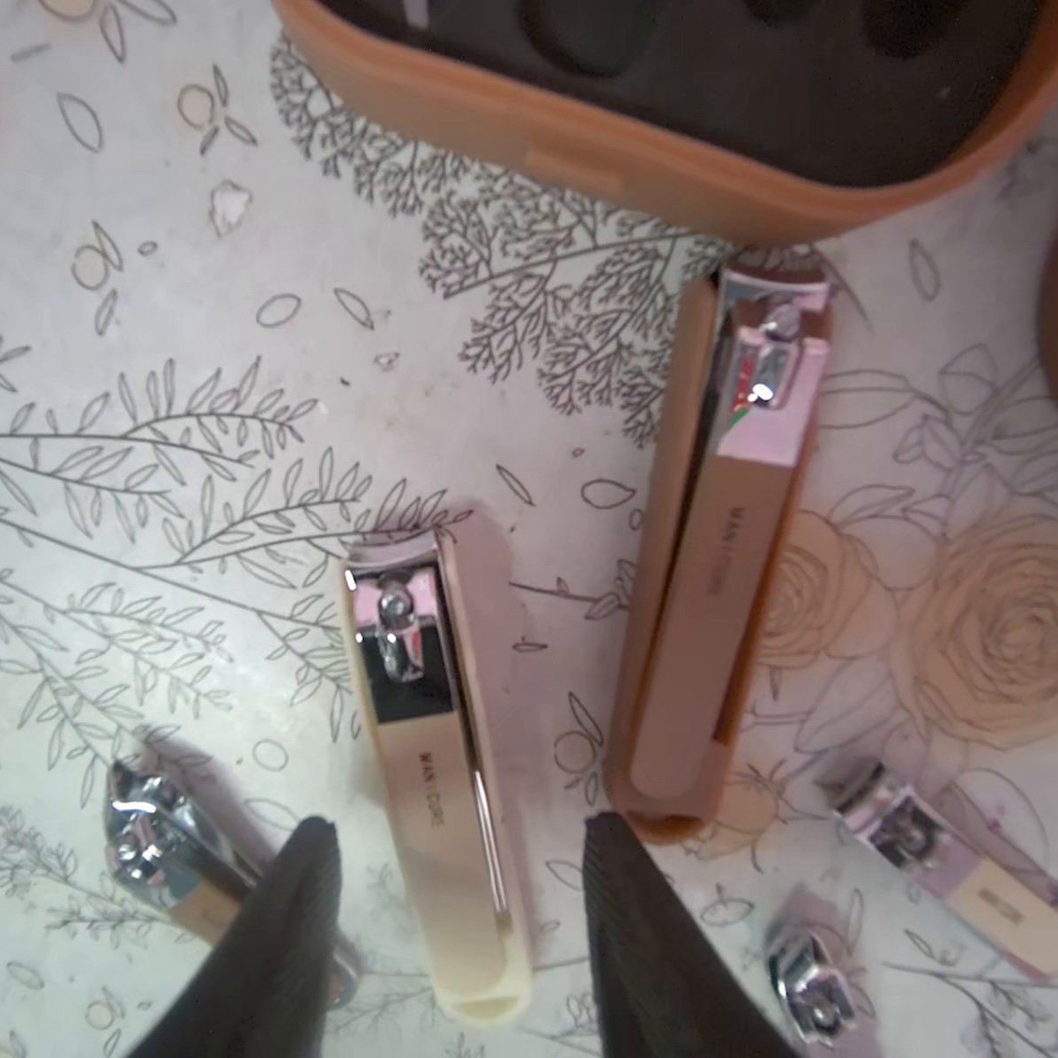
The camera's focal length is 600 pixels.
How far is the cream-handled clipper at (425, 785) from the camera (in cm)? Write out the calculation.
True size ≈ 1.8 cm
Opposite edges: (386, 793), (494, 773)
Size in pixels = √((494 − 386)² + (793 − 773)²) = 110 px
Distance = focal length × true size / size in pixels = 600 × 1.8 / 110 = 9.8 cm
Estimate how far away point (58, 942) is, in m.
0.119
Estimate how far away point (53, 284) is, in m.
0.096
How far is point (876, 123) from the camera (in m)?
0.077
